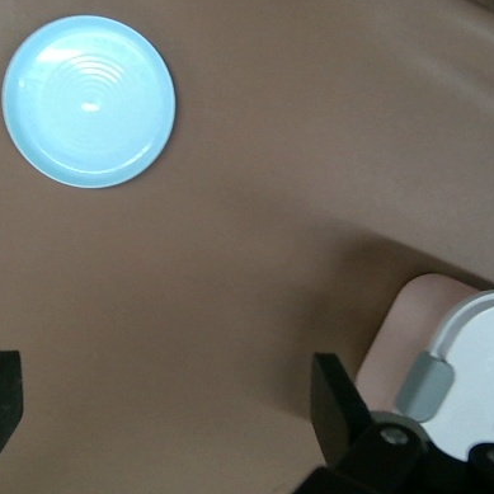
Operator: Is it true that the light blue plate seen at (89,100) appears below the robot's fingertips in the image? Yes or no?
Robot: No.
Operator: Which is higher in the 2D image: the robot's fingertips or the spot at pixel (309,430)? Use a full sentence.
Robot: In the 2D image, the robot's fingertips appear higher than the spot at pixel (309,430).
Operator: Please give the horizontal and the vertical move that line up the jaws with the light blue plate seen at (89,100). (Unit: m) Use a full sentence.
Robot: To line the gripper up with the light blue plate seen at (89,100), it should move 0.11 m left and 0.13 m up.
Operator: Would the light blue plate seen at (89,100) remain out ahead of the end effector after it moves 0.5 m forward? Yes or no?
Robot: no
